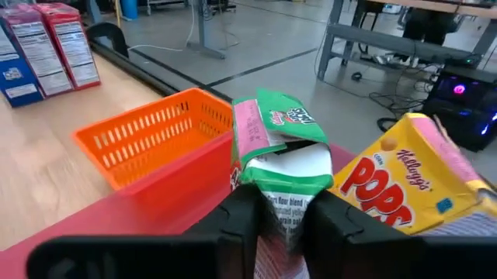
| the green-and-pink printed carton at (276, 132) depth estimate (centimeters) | 9.1 |
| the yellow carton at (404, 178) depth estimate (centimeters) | 14.5 |
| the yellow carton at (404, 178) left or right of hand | right |
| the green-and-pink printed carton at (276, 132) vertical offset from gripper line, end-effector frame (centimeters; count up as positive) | 2.7 |
